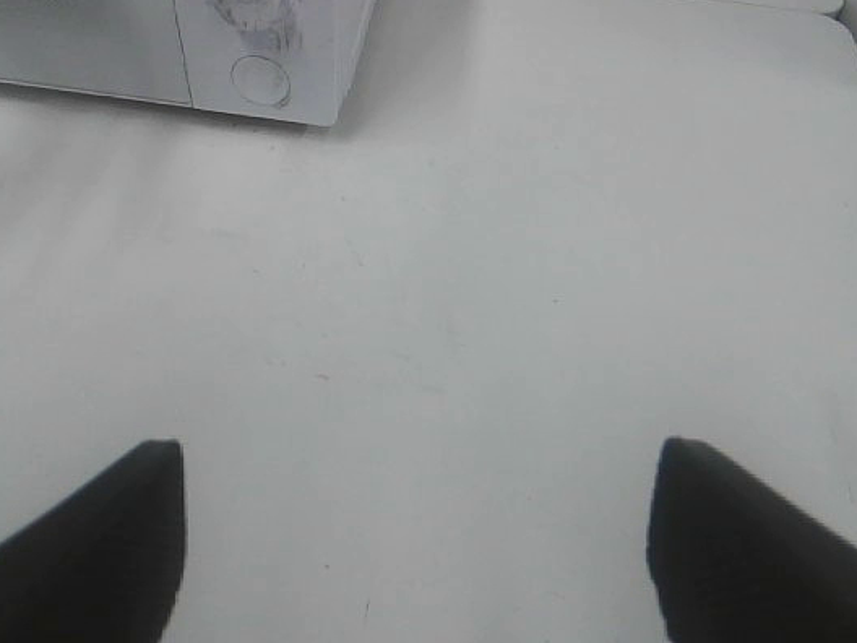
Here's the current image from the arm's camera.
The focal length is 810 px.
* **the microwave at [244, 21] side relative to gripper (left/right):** Left.
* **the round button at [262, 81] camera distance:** 496 millimeters.
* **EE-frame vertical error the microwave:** Up by 49 millimeters.
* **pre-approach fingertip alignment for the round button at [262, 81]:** Left by 89 millimeters / up by 12 millimeters.
